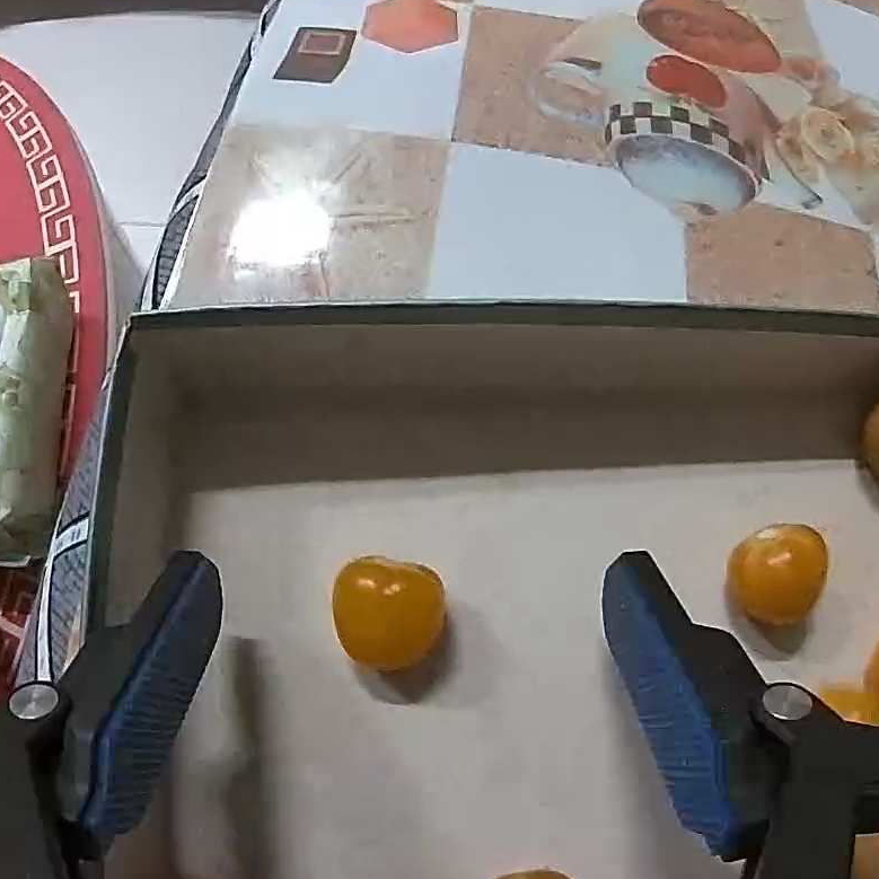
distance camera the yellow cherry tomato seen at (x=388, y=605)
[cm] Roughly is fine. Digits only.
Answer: 12
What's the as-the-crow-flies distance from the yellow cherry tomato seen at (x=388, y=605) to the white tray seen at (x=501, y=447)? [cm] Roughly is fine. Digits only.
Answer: 4
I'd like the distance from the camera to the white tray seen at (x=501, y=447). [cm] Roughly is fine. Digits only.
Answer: 15
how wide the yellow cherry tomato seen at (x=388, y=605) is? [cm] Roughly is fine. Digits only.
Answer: 2
